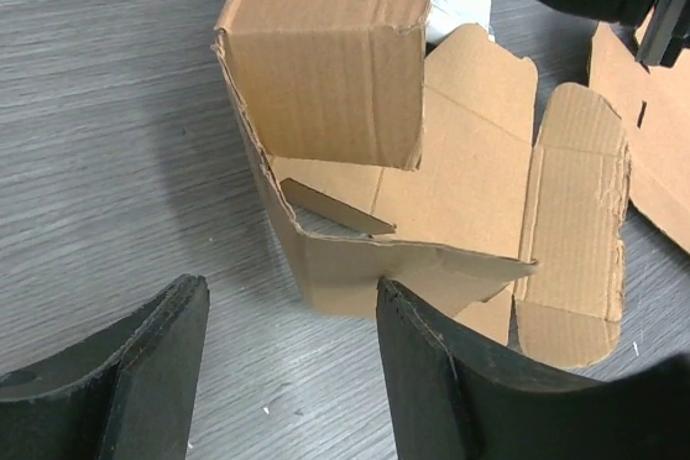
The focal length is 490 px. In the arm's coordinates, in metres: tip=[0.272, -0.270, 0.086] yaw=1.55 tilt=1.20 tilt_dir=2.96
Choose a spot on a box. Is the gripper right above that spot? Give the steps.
Box: at (323, 17)
Going straight down, the gripper lands at: (229, 316)
Error right in the picture ~ -0.007 m, after correcting for the viewing angle (in raw pixels, the point is right of the landing spot)
Error up in the picture ~ 0.065 m
Picture right, in the arm's axes = (cos(yaw), sin(yaw)) = (cos(1.55), sin(1.55)) = (0.021, 1.000)
Picture up, in the arm's axes = (-sin(yaw), cos(yaw)) = (-1.000, 0.021)
Move = error right * picture right + error up * picture up = -0.007 * (0.021, 1.000) + 0.065 * (-1.000, 0.021) = (-0.065, -0.006) m
Target = tip + move = (0.272, -0.270) + (-0.065, -0.006) = (0.207, -0.276) m
Length of the move = sqrt((-0.065)**2 + (-0.006)**2) = 0.065 m
Lined up (within 0.02 m)? 0.065 >= 0.02, so no
